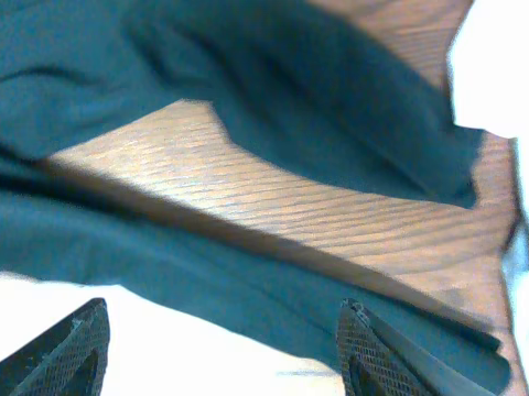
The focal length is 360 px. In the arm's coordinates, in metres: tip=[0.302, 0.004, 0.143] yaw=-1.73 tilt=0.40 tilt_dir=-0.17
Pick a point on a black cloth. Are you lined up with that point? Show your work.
Black cloth: pixel (11, 76)
Spot straight below the gripper: (222, 241)
Offset right in the image: about -0.145 m
Offset up in the image: about 0.112 m
Image right, in the arm's axes = (cos(yaw), sin(yaw)) = (cos(-1.73), sin(-1.73)) = (-0.159, -0.987)
Image up, in the arm's axes = (-sin(yaw), cos(yaw)) = (0.987, -0.159)
Move = offset right * image right + offset up * image up = -0.145 * (-0.159, -0.987) + 0.112 * (0.987, -0.159) = (0.134, 0.125) m
New position = tip + move = (0.302, 0.004) + (0.134, 0.125) = (0.436, 0.129) m
Length of the move = sqrt(0.134^2 + 0.125^2) = 0.183 m
Lined up (within 0.02 m)? 0.183 >= 0.02, so no
